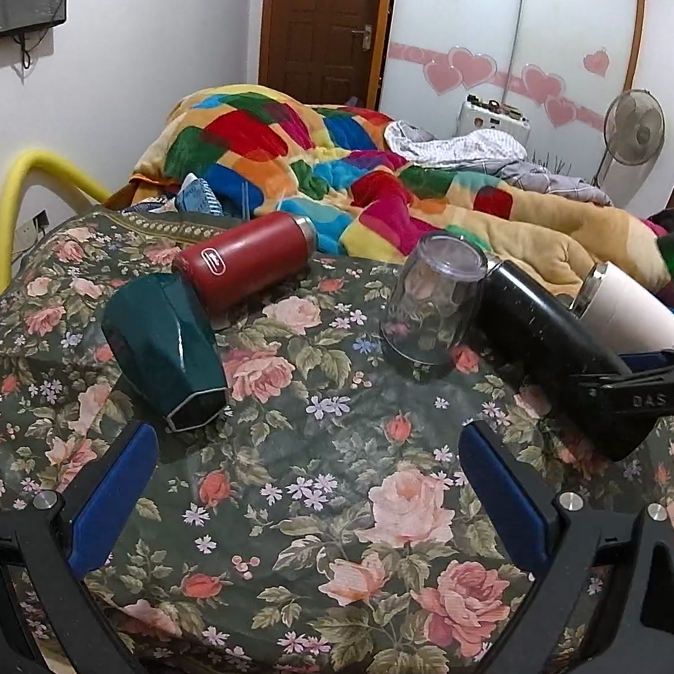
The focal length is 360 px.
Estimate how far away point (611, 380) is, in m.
0.181
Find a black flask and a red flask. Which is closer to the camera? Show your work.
Black flask: pixel (559, 355), depth ≈ 21.8 cm
Red flask: pixel (249, 264), depth ≈ 27.5 cm
Depths: 21.8 < 27.5
Closer: black flask
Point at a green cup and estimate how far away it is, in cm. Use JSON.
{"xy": [167, 349], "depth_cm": 19.2}
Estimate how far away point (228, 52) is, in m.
1.896
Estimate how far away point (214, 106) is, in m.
0.680
